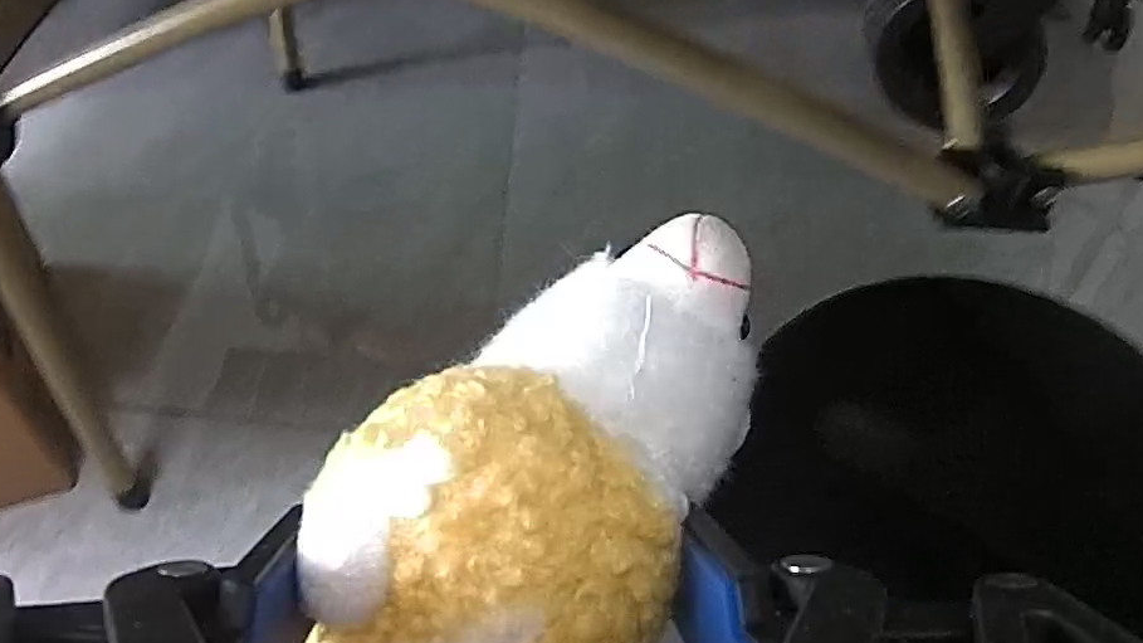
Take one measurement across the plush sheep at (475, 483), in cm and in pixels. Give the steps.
Actual span ≈ 5.0 cm
Opposite edges: (351, 432), (677, 566)
Span in the image = √((677 − 351)² + (566 − 432)²) = 352 px
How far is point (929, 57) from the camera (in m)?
0.766
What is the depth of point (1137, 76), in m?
0.881
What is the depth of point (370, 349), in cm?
64.4
